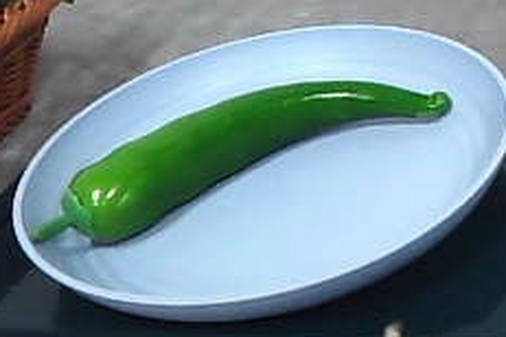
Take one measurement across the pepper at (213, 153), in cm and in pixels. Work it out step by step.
Real size ≈ 14.7 cm
Opposite edges: (58, 214), (391, 85)
Size in the image = √((391 - 58)² + (214 - 85)²) = 357 px
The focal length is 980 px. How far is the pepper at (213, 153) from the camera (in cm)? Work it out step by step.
Depth = focal length × real size / size in the image = 980 × 14.7 / 357 = 40.4 cm
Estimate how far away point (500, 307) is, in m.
0.322
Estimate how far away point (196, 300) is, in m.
0.318
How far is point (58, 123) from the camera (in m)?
0.508
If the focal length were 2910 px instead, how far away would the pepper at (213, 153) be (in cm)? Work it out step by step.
Depth = focal length × real size / size in the image = 2910 × 14.7 / 357 = 119.8 cm
